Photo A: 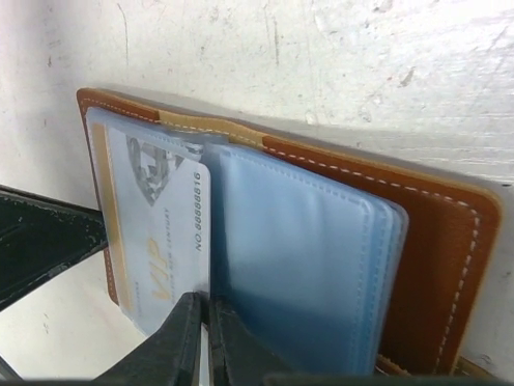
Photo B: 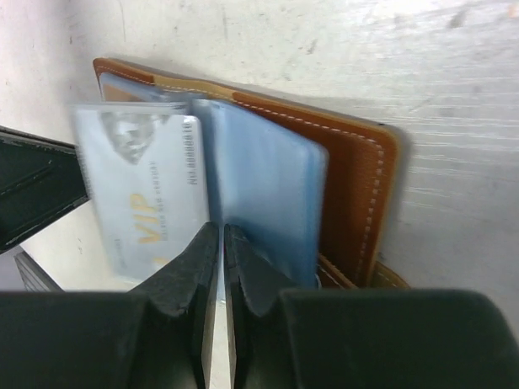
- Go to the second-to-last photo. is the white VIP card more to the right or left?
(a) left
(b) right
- a
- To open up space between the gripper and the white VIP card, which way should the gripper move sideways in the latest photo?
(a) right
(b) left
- a
